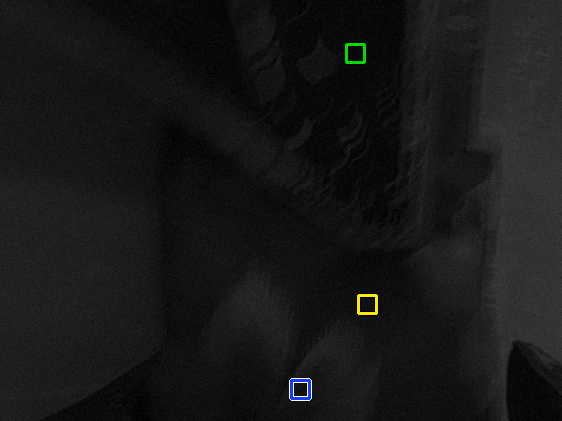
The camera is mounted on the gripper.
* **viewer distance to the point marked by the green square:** 10.1 centimetres
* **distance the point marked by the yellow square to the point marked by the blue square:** 1.7 centimetres
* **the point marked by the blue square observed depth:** 11.2 centimetres
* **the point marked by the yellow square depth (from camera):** 11.4 centimetres
